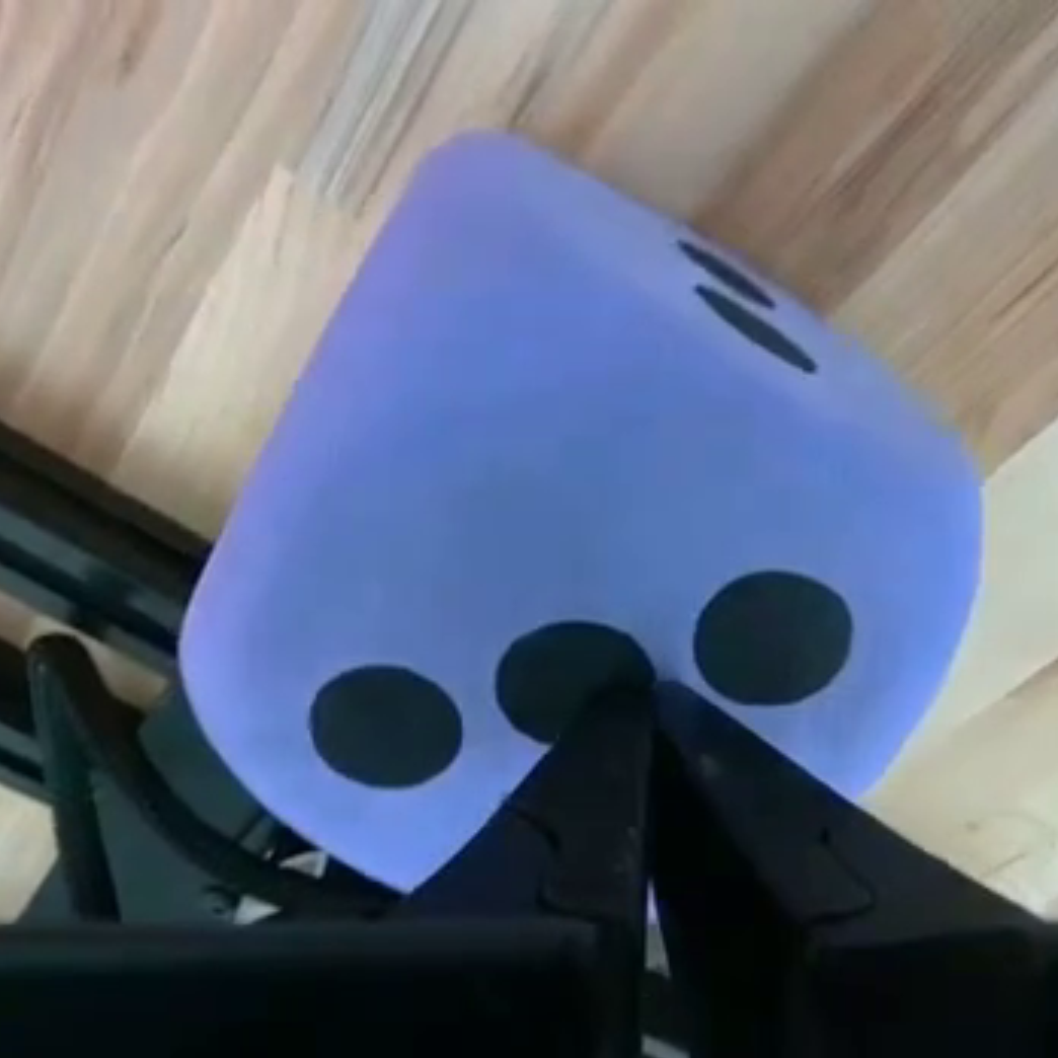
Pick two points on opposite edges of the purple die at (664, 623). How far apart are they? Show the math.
Real size ≈ 7.6 cm
Edges: (282, 420), (896, 747)
Size in the image = sqrt((896 - 282)^2 + (747 - 420)^2) = 696 px
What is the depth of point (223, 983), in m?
0.035
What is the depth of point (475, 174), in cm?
9.9
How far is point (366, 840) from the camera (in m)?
0.115
